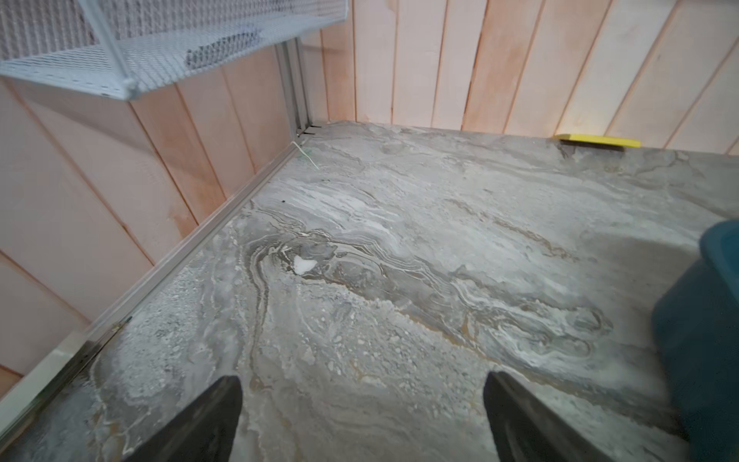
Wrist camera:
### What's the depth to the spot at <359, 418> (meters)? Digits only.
0.144

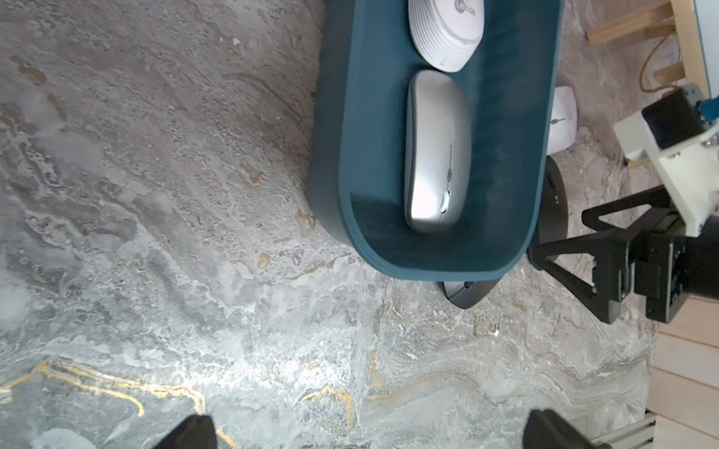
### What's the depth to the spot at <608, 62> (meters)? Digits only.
0.407

